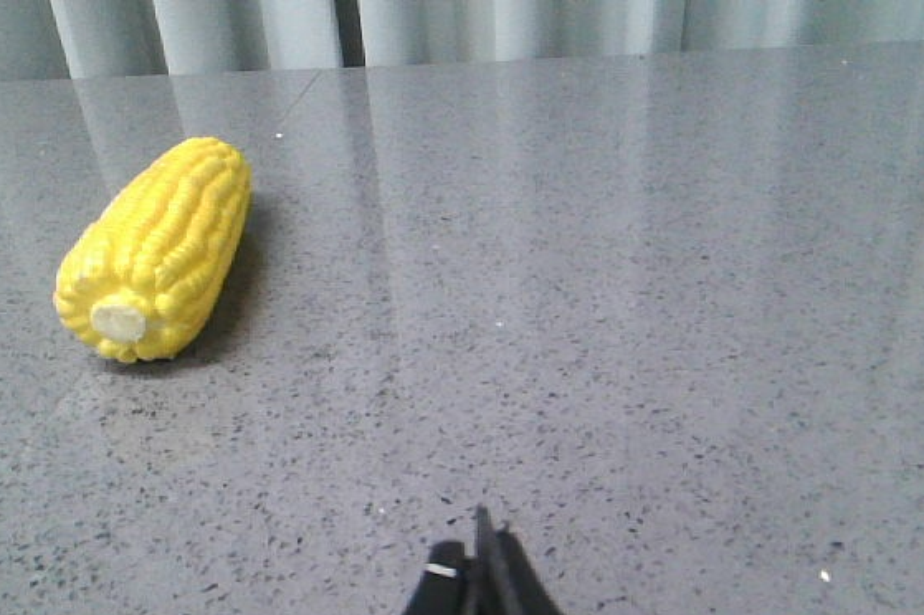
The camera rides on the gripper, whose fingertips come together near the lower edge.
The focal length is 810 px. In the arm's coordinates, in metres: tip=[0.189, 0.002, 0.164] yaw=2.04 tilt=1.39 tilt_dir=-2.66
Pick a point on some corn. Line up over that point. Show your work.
Corn: at (141, 280)
Spot straight below the gripper: below the image
Offset right in the image ≈ -0.111 m
Offset up in the image ≈ 0.162 m
Image right, in the arm's axes = (cos(yaw), sin(yaw)) = (cos(2.04), sin(2.04)) = (-0.452, 0.892)
Image up, in the arm's axes = (-sin(yaw), cos(yaw)) = (-0.892, -0.452)
Move = offset right × image right + offset up × image up = -0.111 × (-0.452, 0.892) + 0.162 × (-0.892, -0.452) = (-0.094, -0.172) m
Target = tip + move = (0.189, 0.002) + (-0.094, -0.172) = (0.095, -0.170) m
Distance to move = √((-0.094)² + (-0.172)²) = 0.196 m
Lined up before moving (within 0.02 m)? 0.196 ≥ 0.02, so no
